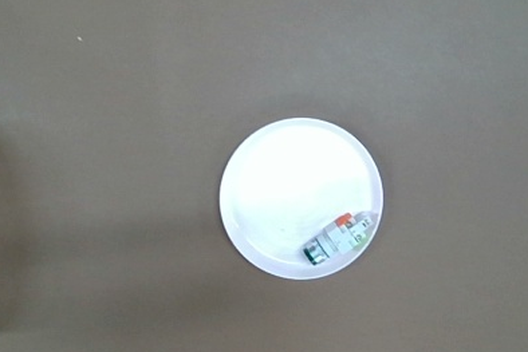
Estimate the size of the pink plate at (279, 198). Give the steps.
True size: about 18.7 cm
Opposite edges: (219, 198), (382, 198)
Apparent size = 382 - 219 = 163 px
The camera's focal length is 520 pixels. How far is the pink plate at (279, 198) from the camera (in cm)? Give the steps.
Depth = focal length * true size / apparent size = 520 * 18.7 / 163 = 59.7 cm
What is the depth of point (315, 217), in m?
0.605
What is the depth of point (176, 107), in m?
0.597
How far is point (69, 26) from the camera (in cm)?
58.8
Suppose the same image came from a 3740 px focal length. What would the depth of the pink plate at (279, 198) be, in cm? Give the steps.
Depth = focal length * true size / apparent size = 3740 * 18.7 / 163 = 429.1 cm
